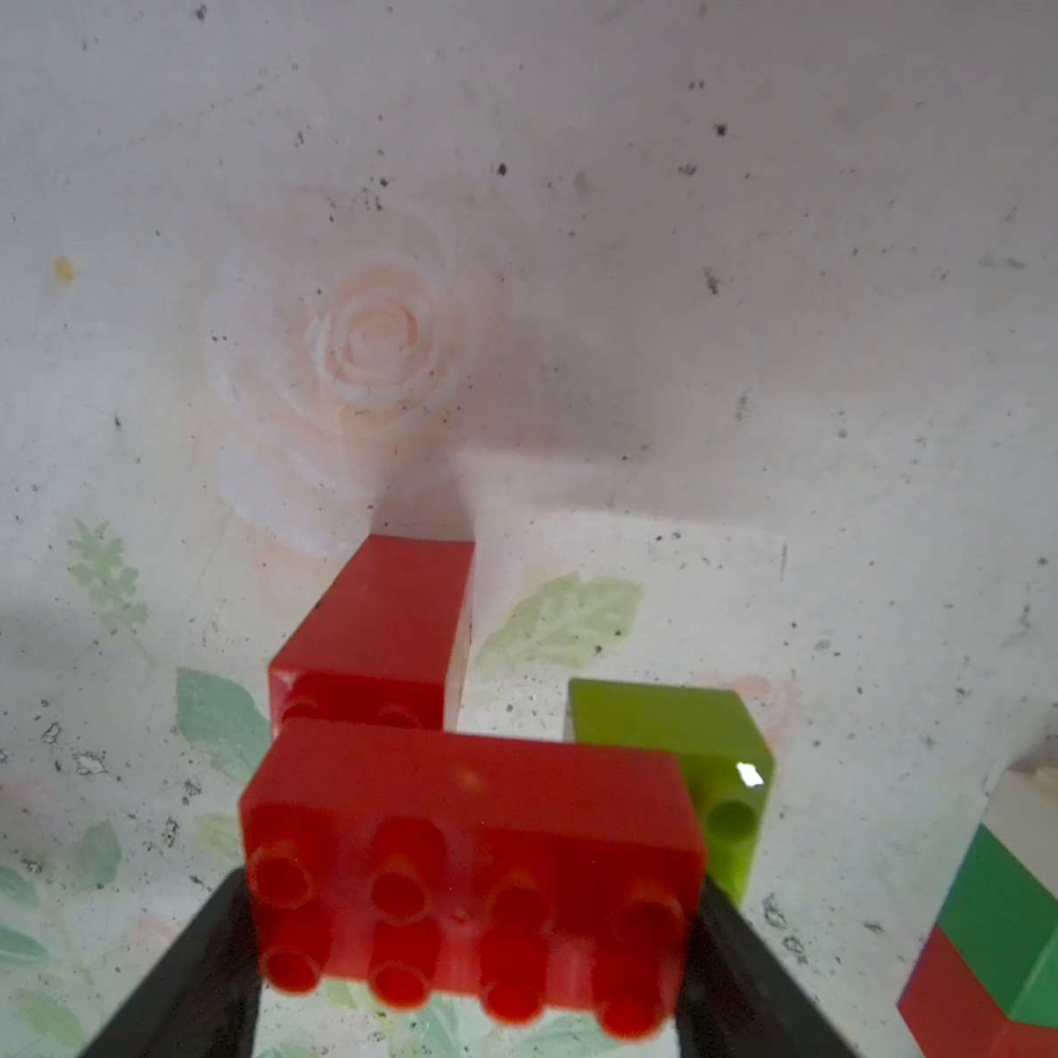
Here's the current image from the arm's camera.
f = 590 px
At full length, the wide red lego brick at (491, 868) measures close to 2.4 inches.
